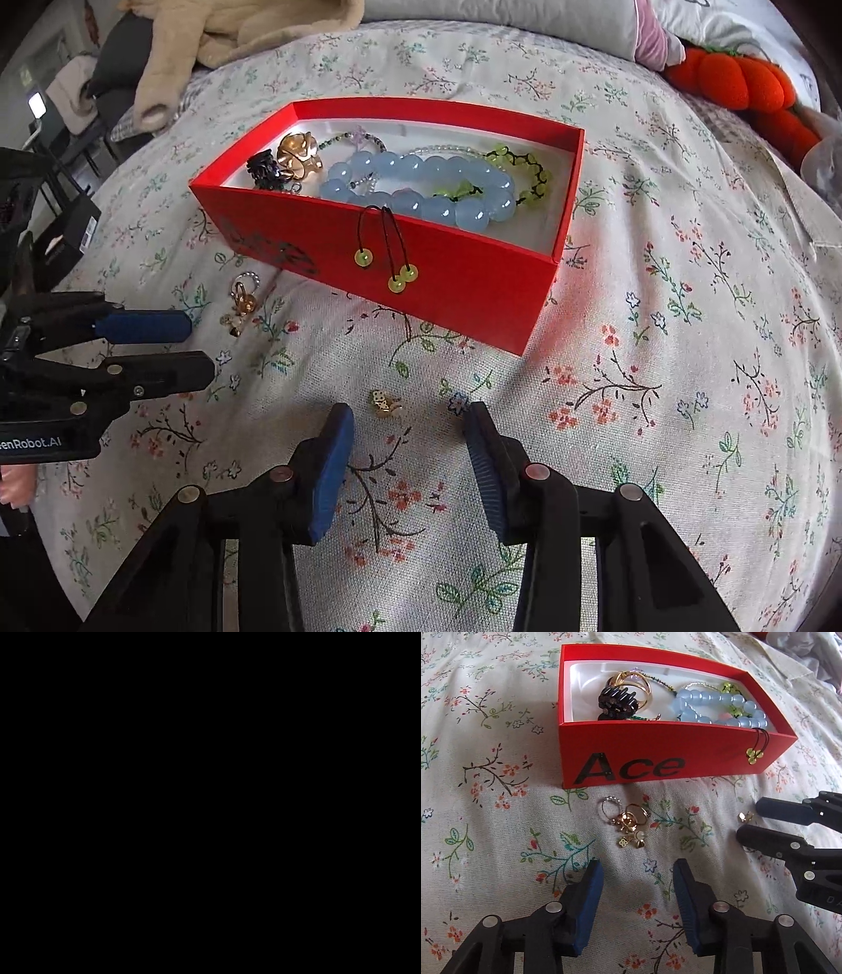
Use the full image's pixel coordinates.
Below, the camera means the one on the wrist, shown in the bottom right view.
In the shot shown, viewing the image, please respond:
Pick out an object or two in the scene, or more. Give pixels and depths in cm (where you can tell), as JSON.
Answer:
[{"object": "red box", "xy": [663, 753], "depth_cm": 12.6}, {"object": "blue bead bracelet", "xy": [722, 704]}, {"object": "floral bedspread", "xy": [491, 753], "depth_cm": 12.9}]

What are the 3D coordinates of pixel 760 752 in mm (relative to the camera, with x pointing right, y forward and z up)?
(91, 132, 36)

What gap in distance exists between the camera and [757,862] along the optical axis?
13.7 cm

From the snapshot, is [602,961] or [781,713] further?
[781,713]

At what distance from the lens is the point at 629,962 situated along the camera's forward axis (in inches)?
3.75

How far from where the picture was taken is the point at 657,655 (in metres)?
0.148

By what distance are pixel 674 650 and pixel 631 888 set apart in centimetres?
36.0

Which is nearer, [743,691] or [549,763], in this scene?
[549,763]

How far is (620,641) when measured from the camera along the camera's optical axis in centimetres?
26.1

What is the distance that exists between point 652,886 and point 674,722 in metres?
0.092

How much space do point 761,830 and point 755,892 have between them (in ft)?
0.142

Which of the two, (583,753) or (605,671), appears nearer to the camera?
(583,753)

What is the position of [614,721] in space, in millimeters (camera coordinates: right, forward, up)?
(-8, 95, 37)

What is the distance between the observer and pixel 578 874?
0.114 m

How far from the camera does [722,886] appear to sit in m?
0.124

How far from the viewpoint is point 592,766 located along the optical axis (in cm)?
12.1

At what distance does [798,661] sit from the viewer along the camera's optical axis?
1.306 ft

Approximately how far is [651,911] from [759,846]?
0.084m
